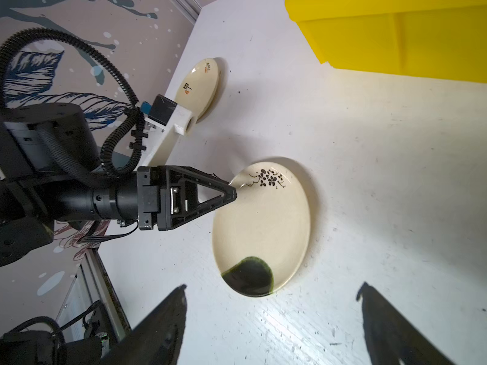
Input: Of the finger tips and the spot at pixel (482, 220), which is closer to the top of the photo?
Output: the spot at pixel (482, 220)
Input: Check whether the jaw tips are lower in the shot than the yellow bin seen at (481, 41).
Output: yes
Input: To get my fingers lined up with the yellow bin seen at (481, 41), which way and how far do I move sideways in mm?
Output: right: 145
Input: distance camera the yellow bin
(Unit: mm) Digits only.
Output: 144
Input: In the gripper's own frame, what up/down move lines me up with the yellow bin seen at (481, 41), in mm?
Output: up: 105
